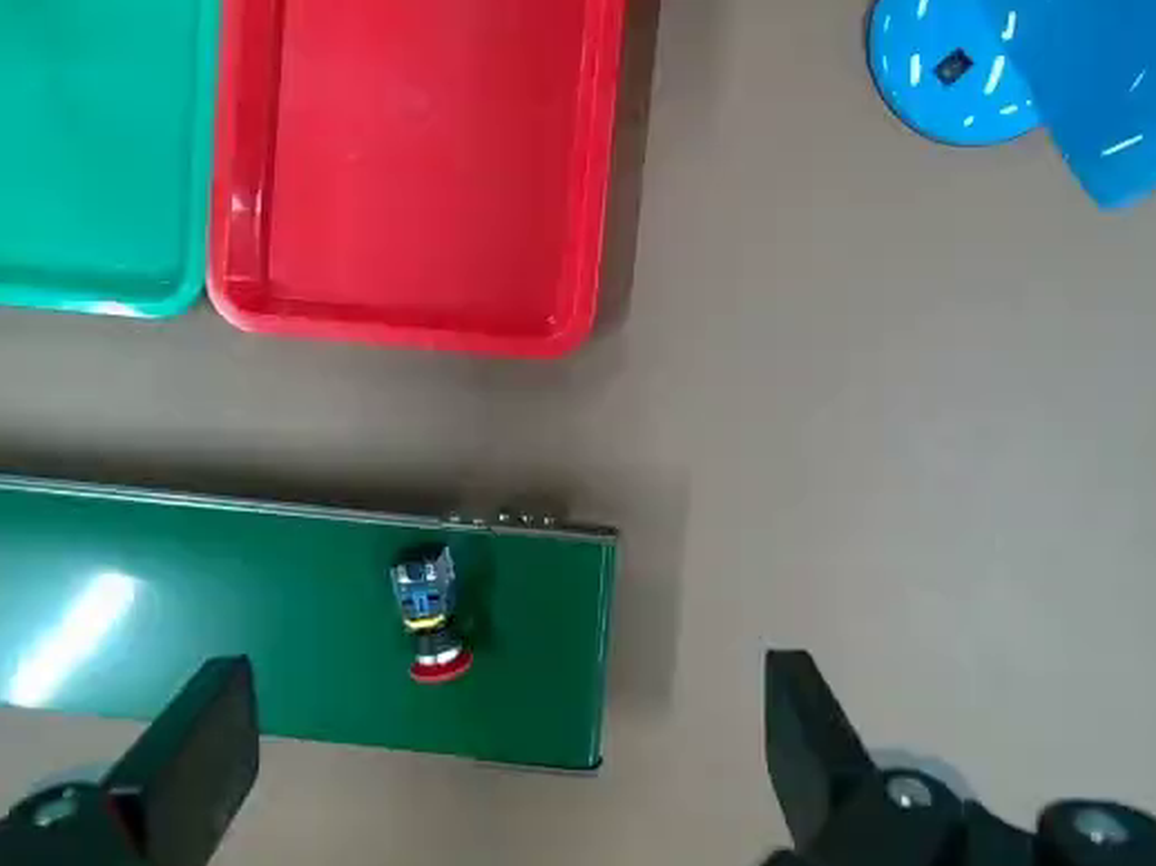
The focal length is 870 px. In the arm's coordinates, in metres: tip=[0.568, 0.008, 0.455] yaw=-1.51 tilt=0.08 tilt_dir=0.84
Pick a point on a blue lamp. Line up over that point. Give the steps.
Blue lamp: pixel (1110, 25)
Where the gripper would land: (591, 393)
Gap right in the image ≈ 0.181 m
Gap up in the image ≈ 0.151 m
Image right, in the arm's axes = (cos(yaw), sin(yaw)) = (cos(-1.51), sin(-1.51)) = (0.061, -0.998)
Image up, in the arm's axes = (-sin(yaw), cos(yaw)) = (0.998, 0.061)
Move = gap right · image right + gap up · image up = 0.181 · (0.061, -0.998) + 0.151 · (0.998, 0.061) = (0.162, -0.171) m
Goal = tip + move = (0.568, 0.008) + (0.162, -0.171) = (0.730, -0.163) m
Length of the move = √(0.162² + (-0.171)²) = 0.236 m
Lined up before the move (within 0.02 m)? 0.236 ≥ 0.02, so no
